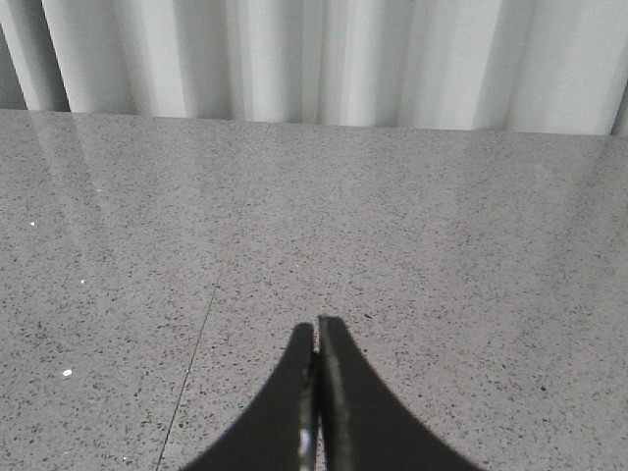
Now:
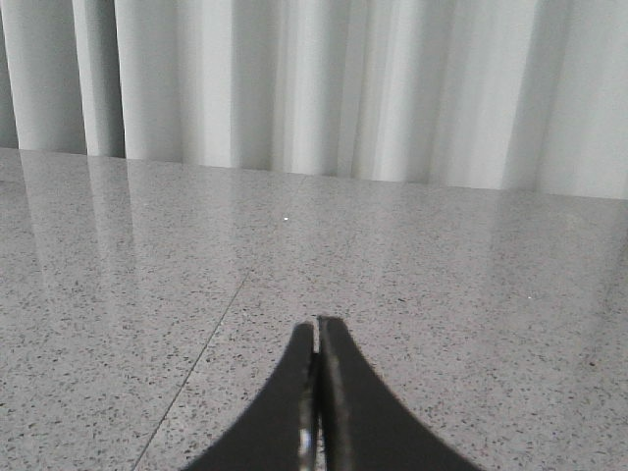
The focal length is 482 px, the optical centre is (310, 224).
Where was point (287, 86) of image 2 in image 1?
[240, 24]
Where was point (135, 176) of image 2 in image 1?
[84, 142]
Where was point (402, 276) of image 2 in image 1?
[369, 279]
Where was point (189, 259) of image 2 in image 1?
[153, 276]
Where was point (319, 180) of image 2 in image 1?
[284, 129]
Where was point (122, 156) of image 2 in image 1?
[66, 110]
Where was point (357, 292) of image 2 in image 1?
[324, 310]
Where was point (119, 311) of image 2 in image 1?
[86, 364]
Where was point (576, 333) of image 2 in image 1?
[532, 346]
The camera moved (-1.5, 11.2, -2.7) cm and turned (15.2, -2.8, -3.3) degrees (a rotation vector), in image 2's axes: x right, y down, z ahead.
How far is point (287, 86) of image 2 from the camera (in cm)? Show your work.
Same point in image 1: (240, 24)
Lens distortion: small
Corrected for the turn = (240, 24) rotated by (-15.2, 2.8, 3.3) degrees = (275, 160)
Parallax in y = 160 - 86 = 74 px
Pixels from centre = 160 - 224 = -64 px
Depth = (focal length * move down - pixels from centre * move ahead) / parallax = (482 * 11.2 - (-64) * (-2.7)) / 74 = (5398.4 - 172.8) / 74 = 5225.6 / 74 = 70.6 cm
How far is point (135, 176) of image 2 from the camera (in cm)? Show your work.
Same point in image 1: (84, 142)
Lens distortion: small
Corrected for the turn = (84, 142) rotated by (-15.2, 2.8, 3.3) degrees = (116, 259)
Parallax in y = 259 - 176 = 83 px
Pixels from centre = 259 - 224 = 35 px
Depth = (focal length * move down - pixels from centre * move ahead) / parallax = (482 * 11.2 - 35 * (-2.7)) / 83 = (5398.4 - (-94.5)) / 83 = 5492.9 / 83 = 66.2 cm
